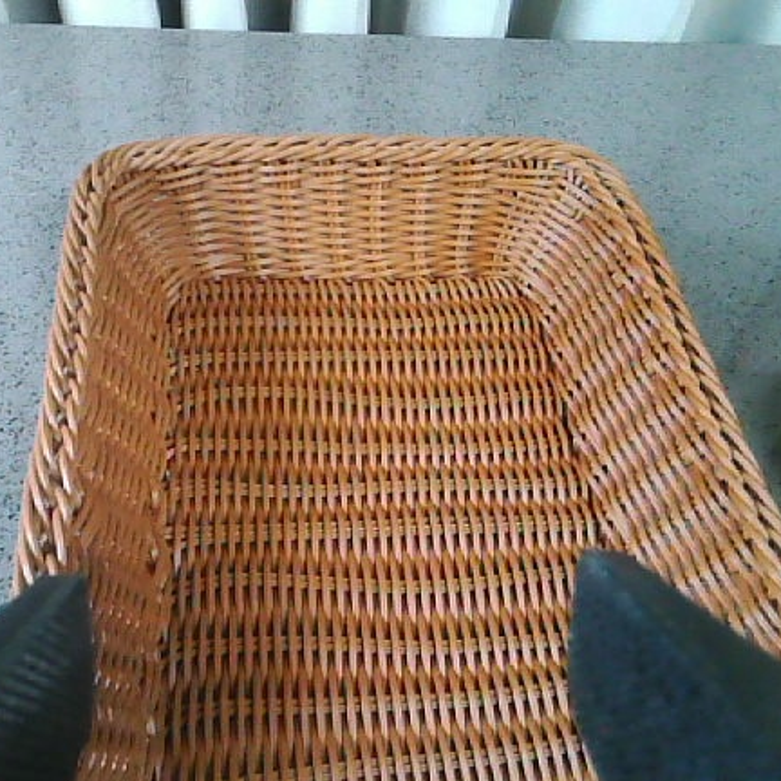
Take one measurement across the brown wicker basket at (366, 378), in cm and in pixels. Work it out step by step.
Physical size ≈ 24.4 cm
Edges: (26, 501), (771, 501)
Size in pixels = 771 - 26 = 745 px
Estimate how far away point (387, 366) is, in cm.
39.5
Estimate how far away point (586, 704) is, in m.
0.104
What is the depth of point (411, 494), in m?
0.353
